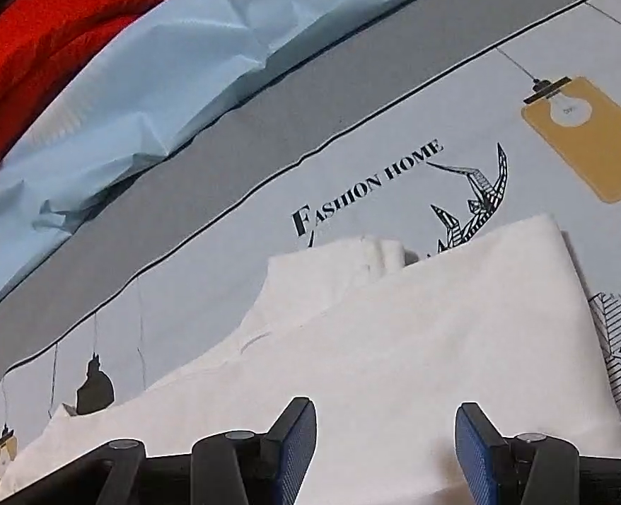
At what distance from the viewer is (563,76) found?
0.348 m

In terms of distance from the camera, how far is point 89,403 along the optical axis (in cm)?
43.3

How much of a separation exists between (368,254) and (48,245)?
0.490m

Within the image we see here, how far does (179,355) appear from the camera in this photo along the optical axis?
399mm

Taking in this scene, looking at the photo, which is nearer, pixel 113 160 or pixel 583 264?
pixel 583 264

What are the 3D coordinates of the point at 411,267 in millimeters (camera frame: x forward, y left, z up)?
(314, -60, -9)

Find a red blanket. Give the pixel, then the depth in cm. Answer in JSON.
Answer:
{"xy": [8, 92], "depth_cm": 58.8}

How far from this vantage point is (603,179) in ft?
0.935

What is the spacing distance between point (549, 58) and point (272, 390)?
0.321 m

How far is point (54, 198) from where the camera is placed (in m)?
0.608

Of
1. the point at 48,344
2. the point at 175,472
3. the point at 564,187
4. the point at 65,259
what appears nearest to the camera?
the point at 175,472

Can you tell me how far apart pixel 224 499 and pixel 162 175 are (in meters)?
0.539

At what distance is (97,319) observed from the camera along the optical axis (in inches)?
19.44

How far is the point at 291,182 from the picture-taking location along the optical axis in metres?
0.440

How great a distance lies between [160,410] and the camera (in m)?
0.376

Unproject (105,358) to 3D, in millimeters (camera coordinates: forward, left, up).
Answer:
(453, 190, -93)

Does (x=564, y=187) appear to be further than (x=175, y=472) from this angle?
Yes

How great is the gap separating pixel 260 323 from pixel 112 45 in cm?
41.4
